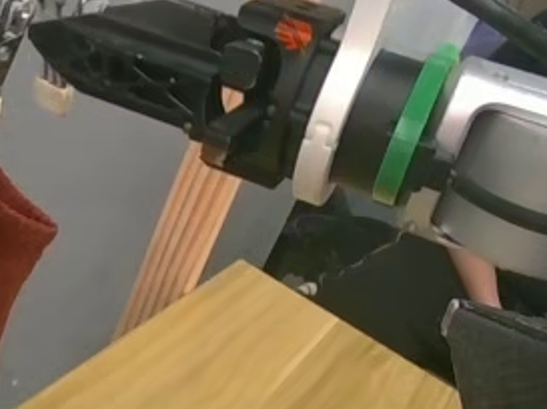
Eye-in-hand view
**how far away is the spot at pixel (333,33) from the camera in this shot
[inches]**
10.0 inches

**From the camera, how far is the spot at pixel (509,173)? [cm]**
25.1 centimeters

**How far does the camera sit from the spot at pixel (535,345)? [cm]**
9.1 centimeters

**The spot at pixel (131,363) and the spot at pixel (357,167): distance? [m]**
0.374 meters

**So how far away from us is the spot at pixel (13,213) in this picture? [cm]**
30.9 centimeters

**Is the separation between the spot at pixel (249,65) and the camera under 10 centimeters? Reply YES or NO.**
NO

